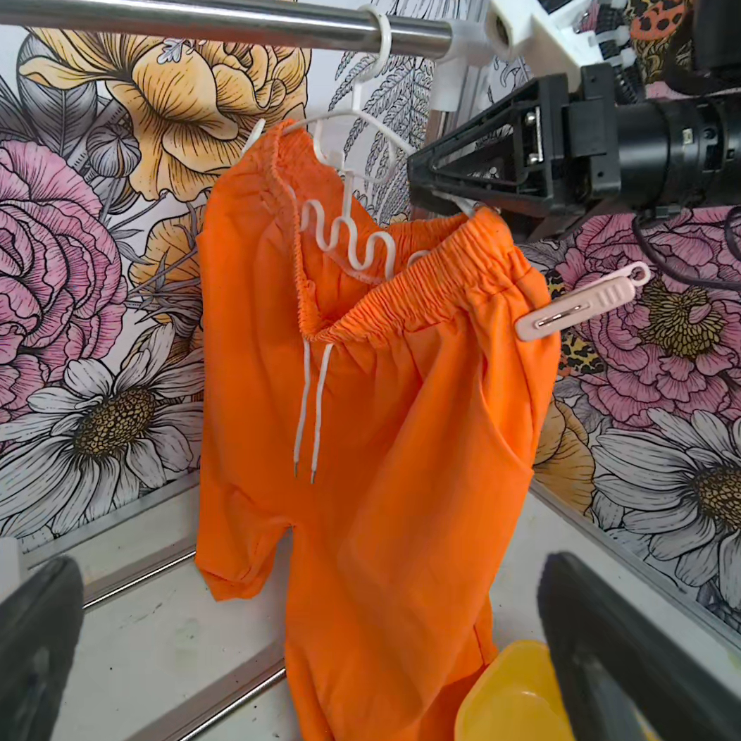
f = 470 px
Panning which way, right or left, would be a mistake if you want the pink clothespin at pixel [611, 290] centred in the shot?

left

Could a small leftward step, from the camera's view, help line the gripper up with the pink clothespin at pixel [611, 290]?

no

